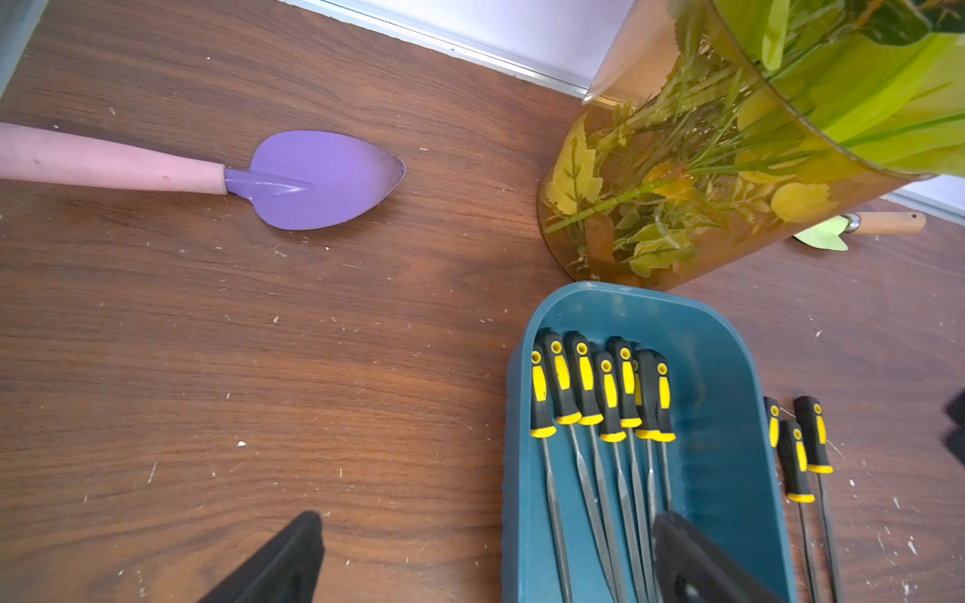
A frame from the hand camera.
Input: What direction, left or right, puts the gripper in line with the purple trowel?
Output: left
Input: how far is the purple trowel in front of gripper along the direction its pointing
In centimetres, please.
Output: 19.7 centimeters
